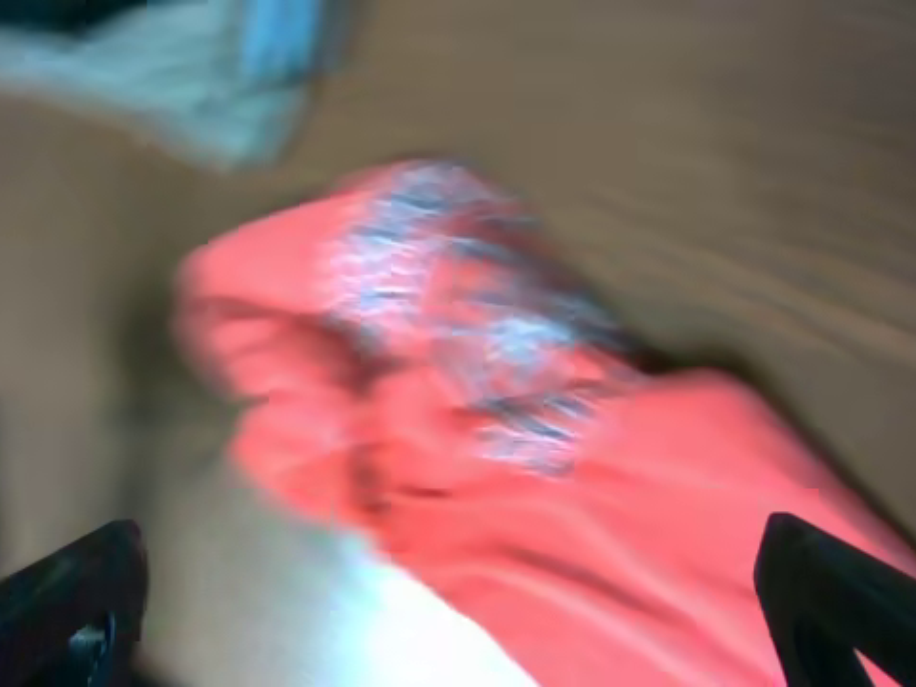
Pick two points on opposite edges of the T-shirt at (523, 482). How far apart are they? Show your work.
Physical size ≈ 20.1 cm
Edge pixels: (437, 593), (633, 342)
Apparent size = √((633 − 437)² + (593 − 342)²) = 318 px
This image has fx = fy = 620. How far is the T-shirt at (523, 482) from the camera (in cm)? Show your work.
Distance from the camera = focal length × physical size ÷ apparent size = 620 × 20.1 ÷ 318 = 39.2 cm
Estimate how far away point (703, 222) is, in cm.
36.4
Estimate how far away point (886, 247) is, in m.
0.33
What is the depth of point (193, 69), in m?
0.43
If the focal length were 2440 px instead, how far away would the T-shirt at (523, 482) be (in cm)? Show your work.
Distance from the camera = focal length × physical size ÷ apparent size = 2440 × 20.1 ÷ 318 = 154.2 cm
